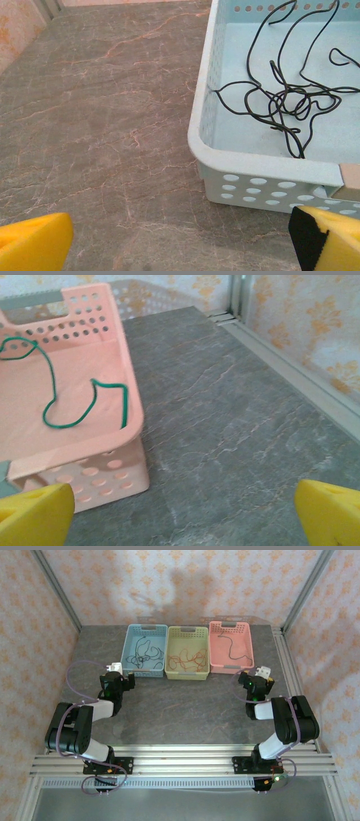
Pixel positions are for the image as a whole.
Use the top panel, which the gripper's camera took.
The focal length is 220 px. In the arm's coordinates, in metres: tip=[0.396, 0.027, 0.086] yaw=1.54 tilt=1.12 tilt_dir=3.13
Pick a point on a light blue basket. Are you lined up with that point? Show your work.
Light blue basket: pixel (253, 169)
Going straight down, the gripper lands at: (188, 253)
Gap right in the picture ≈ 0.032 m
Gap up in the picture ≈ 0.017 m
Picture right, in the arm's axes = (cos(yaw), sin(yaw)) = (cos(1.54), sin(1.54)) = (0.031, 1.000)
Picture up, in the arm's axes = (-sin(yaw), cos(yaw)) = (-1.000, 0.031)
Move = gap right * picture right + gap up * picture up = 0.032 * (0.031, 1.000) + 0.017 * (-1.000, 0.031) = (-0.016, 0.033) m
New position = tip + move = (0.396, 0.027) + (-0.016, 0.033) = (0.380, 0.060) m
Distance to move = sqrt((-0.016)^2 + 0.033^2) = 0.037 m
Lined up (within 0.02 m)? 0.037 >= 0.02, so no
